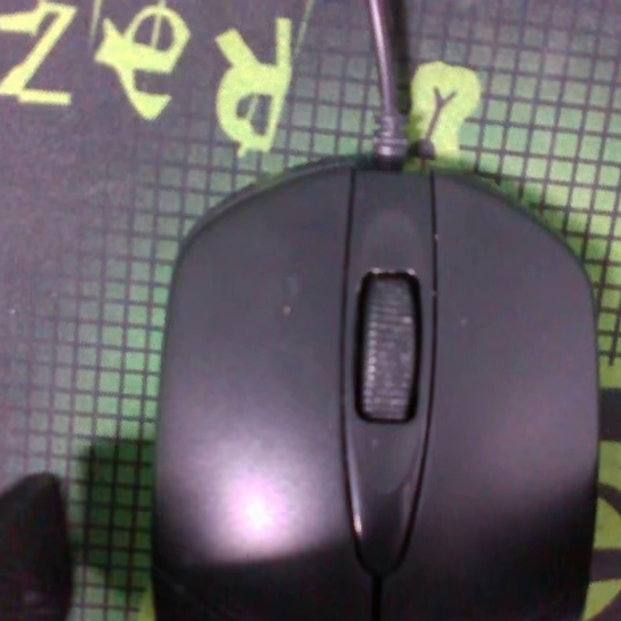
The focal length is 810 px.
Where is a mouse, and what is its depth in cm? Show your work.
Pixel: (377, 445)
Edge pixels: (160, 400), (597, 400)
Apparent span = 597 − 160 = 437 px
Actual span ≈ 5.6 cm
Depth = focal length × actual span / apparent span = 810 × 5.6 / 437 = 10.4 cm
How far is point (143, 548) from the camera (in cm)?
13.4
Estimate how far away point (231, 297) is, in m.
0.10
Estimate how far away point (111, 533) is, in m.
0.13
